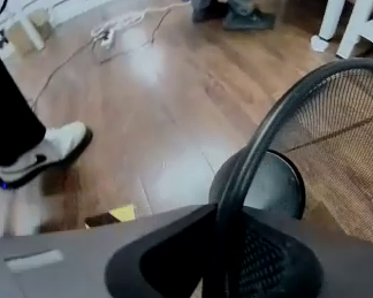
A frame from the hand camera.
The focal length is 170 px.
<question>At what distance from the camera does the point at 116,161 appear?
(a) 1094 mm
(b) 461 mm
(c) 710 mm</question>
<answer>b</answer>
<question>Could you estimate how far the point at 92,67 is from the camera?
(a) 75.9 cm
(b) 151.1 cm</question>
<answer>a</answer>
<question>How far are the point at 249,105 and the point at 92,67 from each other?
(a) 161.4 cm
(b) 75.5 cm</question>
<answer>b</answer>
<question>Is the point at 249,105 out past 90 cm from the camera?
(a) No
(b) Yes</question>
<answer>a</answer>
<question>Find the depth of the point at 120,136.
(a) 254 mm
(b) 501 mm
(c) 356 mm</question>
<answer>b</answer>
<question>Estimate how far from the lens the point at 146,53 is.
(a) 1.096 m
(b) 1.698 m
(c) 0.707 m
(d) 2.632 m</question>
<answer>c</answer>
